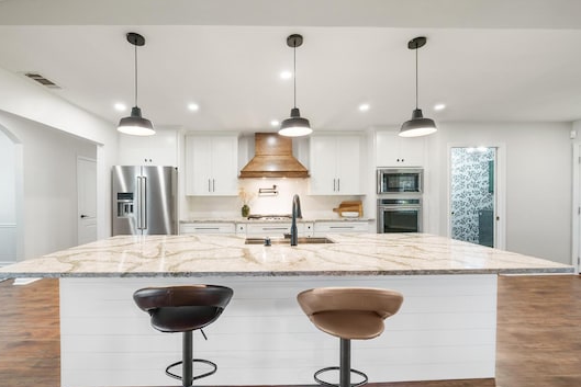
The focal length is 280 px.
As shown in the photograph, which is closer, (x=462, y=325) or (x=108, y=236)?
(x=462, y=325)

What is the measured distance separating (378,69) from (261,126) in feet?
7.16

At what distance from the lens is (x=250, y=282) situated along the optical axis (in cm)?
182

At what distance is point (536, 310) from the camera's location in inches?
125

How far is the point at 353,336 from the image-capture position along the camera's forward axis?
50.6 inches

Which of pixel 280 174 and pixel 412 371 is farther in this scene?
pixel 280 174

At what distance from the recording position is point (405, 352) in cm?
197

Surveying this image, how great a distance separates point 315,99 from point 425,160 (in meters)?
2.24

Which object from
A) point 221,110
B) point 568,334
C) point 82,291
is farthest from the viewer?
point 221,110

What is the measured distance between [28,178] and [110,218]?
134 cm

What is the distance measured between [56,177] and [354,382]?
17.4 feet

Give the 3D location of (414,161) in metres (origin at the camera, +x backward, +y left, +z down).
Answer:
(-4.55, -1.89, -0.49)

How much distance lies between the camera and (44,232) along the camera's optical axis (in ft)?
13.8

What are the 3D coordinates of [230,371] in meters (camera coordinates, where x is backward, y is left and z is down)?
(-1.84, 0.41, 1.18)

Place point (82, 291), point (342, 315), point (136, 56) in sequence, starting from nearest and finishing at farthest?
point (342, 315) < point (82, 291) < point (136, 56)

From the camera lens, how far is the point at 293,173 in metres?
4.65

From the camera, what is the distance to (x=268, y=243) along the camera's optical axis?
2.17m

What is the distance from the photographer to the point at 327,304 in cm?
137

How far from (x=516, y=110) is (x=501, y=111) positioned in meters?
0.18

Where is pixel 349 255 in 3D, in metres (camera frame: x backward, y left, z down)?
(-1.81, -0.36, 0.40)

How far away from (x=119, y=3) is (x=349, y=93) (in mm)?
2262

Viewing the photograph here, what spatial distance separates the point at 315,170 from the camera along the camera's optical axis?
473 cm

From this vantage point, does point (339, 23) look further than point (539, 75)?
No
